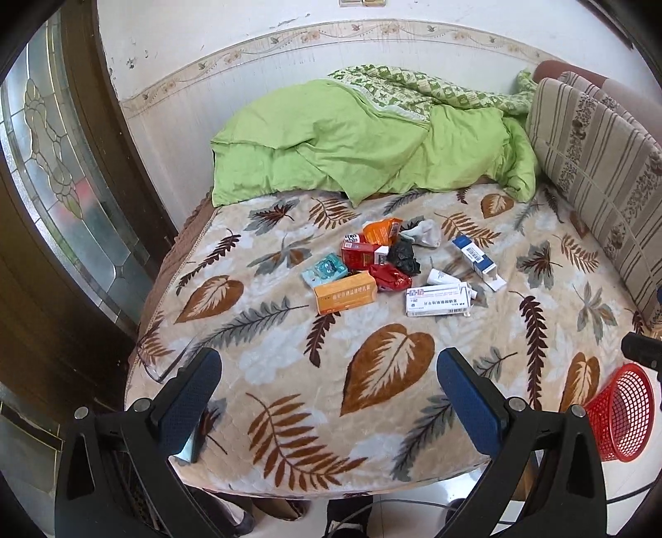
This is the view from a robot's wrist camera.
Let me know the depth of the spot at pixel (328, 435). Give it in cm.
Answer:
Around 29.5 cm
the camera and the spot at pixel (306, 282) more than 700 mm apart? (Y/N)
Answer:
N
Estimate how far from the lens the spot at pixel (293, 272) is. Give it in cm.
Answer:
Around 51.5 cm
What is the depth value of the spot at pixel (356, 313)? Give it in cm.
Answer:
Around 43.5 cm
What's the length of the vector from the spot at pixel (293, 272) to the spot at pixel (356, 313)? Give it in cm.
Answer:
Around 16.0 cm
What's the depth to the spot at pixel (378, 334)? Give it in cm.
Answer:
Around 39.8 cm
